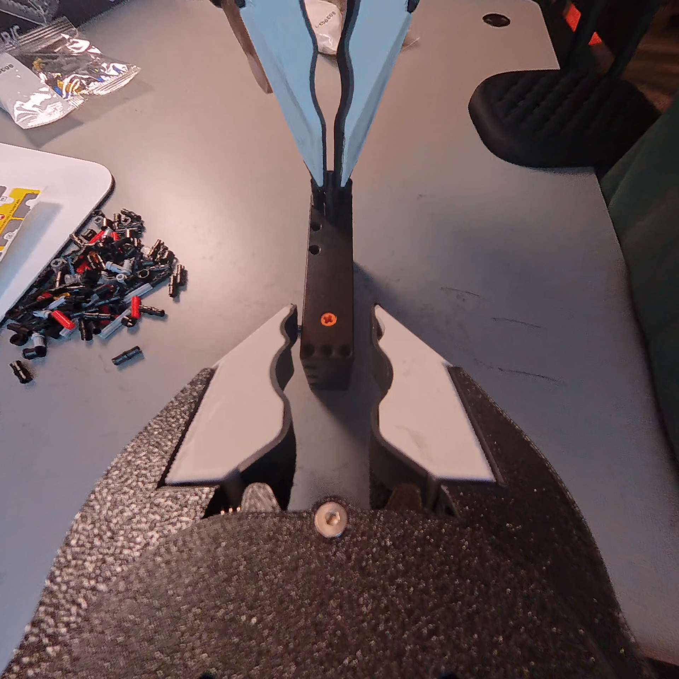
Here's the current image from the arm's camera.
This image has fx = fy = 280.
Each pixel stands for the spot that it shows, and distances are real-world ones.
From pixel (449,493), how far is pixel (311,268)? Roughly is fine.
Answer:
11 centimetres
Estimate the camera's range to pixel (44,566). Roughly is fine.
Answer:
14 centimetres
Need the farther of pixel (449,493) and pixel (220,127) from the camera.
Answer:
pixel (220,127)
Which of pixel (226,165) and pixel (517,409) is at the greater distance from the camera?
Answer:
pixel (226,165)
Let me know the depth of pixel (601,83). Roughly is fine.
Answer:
29 centimetres
